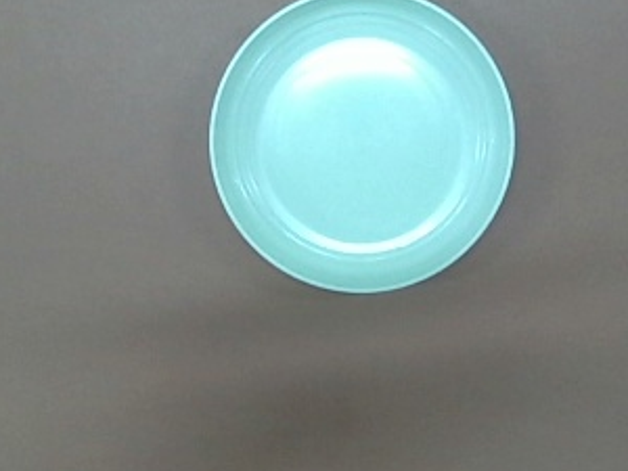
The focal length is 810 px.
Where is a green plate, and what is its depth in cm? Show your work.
Pixel: (361, 120)
Endpoints: (210, 140), (513, 140)
Span in the image = 513 - 210 = 303 px
True span ≈ 19.7 cm
Depth = focal length · true span / span in the image = 810 · 19.7 / 303 = 52.7 cm
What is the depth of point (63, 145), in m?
0.553
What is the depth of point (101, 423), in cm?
58.1
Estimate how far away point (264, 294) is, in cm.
56.7
